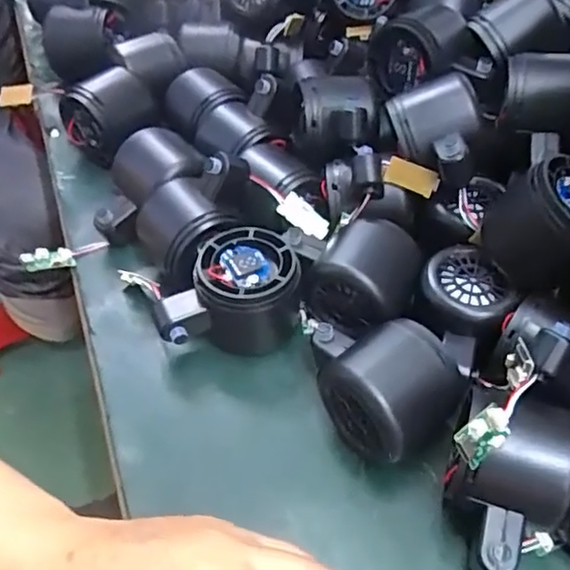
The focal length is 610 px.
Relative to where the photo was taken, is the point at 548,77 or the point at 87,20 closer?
the point at 548,77

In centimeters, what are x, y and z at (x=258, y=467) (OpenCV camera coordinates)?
(-1.4, 9.8, 32.8)

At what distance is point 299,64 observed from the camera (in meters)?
0.48

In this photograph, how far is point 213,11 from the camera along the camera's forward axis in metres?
0.53

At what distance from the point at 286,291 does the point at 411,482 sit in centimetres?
11.9

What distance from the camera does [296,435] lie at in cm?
33.5

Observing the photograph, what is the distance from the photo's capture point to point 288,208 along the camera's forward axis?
0.38 meters

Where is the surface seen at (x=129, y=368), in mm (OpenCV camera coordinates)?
(-89, 48, 358)

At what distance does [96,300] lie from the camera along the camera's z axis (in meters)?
0.40

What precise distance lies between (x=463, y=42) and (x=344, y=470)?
29.4 cm

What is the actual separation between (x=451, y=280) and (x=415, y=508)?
12.2 cm

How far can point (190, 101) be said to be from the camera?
464 millimetres

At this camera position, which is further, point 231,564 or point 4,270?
point 4,270

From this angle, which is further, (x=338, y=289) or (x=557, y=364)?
(x=338, y=289)

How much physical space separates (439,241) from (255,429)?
155mm

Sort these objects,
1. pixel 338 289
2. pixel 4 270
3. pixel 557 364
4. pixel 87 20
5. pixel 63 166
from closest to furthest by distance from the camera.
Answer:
pixel 557 364 → pixel 338 289 → pixel 63 166 → pixel 87 20 → pixel 4 270

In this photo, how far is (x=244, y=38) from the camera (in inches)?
19.85

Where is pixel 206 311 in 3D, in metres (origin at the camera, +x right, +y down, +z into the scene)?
(-0.043, 0.015, 0.343)

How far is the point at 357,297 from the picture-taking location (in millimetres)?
337

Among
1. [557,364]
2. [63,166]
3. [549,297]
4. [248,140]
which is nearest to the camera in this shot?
[557,364]

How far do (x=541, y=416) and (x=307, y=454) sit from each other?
0.407 feet

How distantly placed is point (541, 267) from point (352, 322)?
0.11 m

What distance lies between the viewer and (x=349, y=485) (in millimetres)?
315
